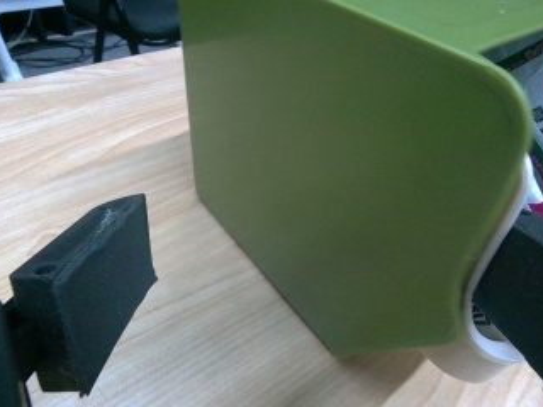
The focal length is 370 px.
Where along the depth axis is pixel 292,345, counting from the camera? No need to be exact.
Approximately 16 centimeters.
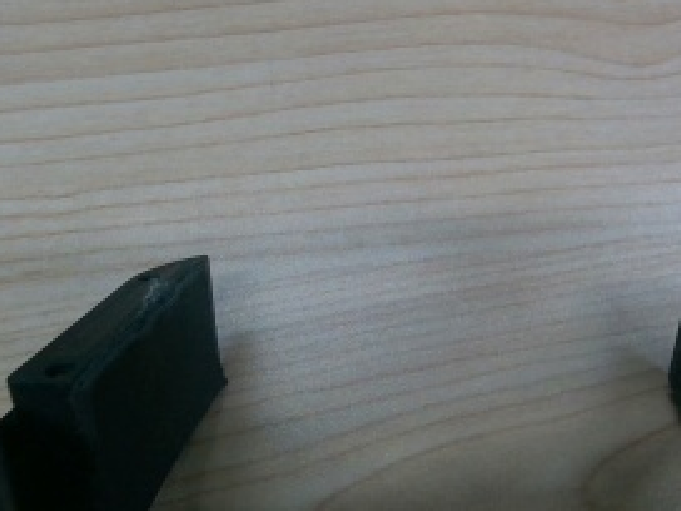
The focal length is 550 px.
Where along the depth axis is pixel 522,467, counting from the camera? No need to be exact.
Approximately 9 centimeters.
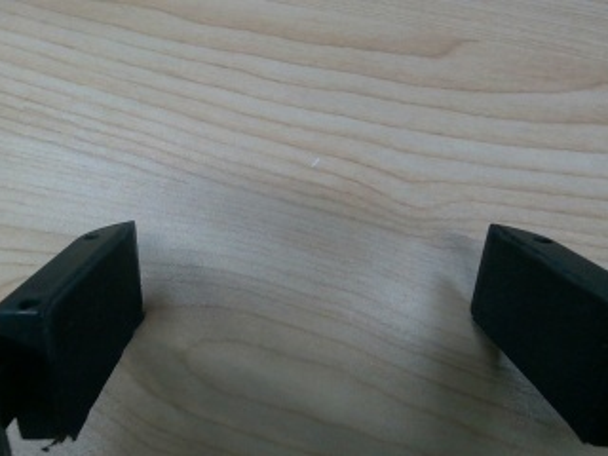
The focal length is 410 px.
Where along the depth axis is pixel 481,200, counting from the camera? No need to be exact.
Approximately 12 centimeters.
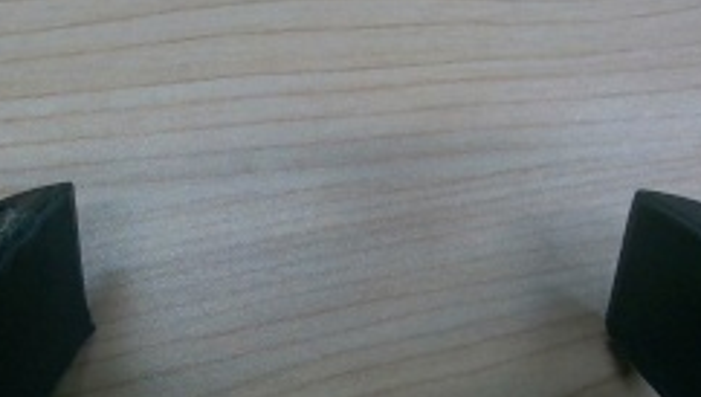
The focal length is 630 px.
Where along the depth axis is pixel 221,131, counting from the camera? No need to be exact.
Approximately 11 centimeters.
